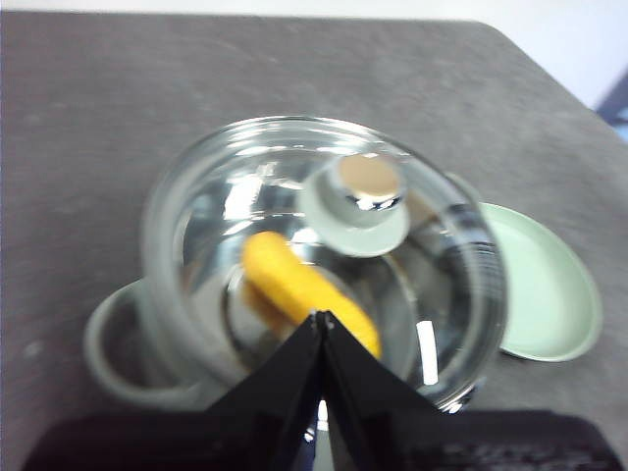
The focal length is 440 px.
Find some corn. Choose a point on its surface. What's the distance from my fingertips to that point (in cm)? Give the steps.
Where the fingertips would meet: at (321, 326), depth ≈ 13.3 cm
Corn: at (294, 288), depth ≈ 31.1 cm
Ahead = object depth − fingertip depth = 31.1 − 13.3 = 17.8 cm
Right of the fingertips ≈ -1.8 cm
Down from the fingertips ≈ 1.0 cm
Distance = √(ahead² + right² + down²) = √(17.8² + (-1.8)² + 1.0²) = 17.9 cm
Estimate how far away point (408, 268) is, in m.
0.348
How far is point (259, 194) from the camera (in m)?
0.349
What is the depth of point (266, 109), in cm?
59.6
